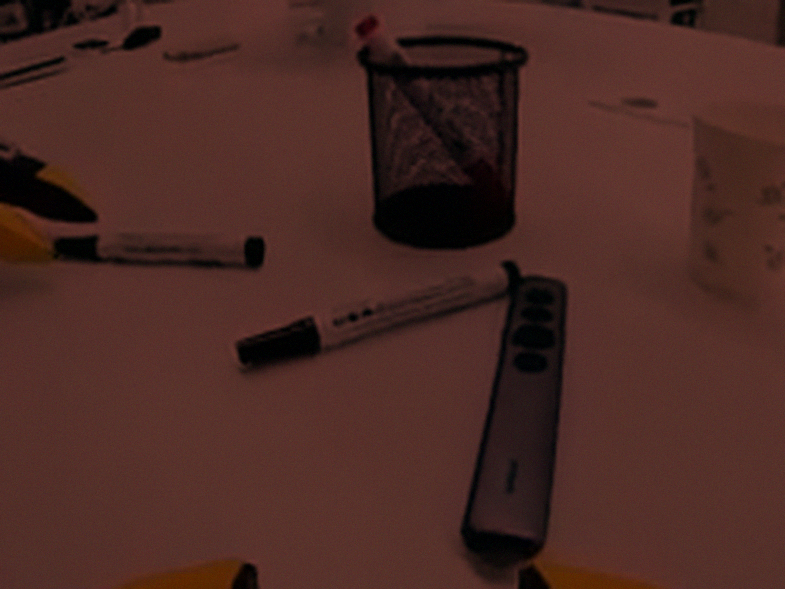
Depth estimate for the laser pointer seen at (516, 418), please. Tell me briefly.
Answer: I'd say 21.4 cm.
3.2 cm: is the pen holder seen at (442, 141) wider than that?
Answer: yep
